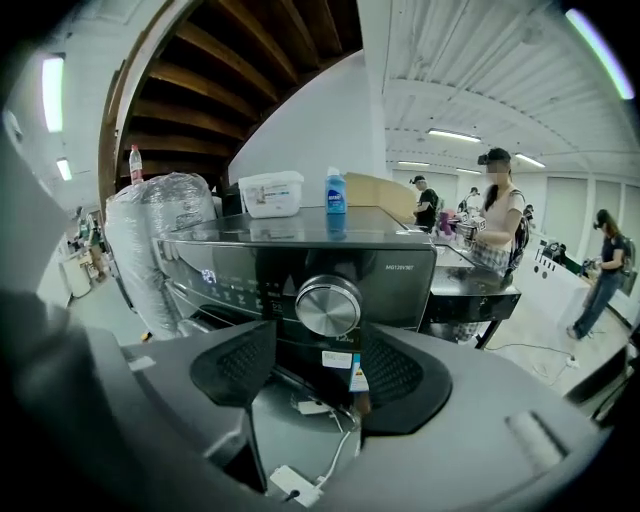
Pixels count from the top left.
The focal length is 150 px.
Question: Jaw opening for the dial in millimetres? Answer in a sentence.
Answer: A grasp on the dial requires a jaw opening of about 62 mm.

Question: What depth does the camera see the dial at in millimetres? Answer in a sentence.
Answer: The camera sees the dial at a depth of 133 mm.

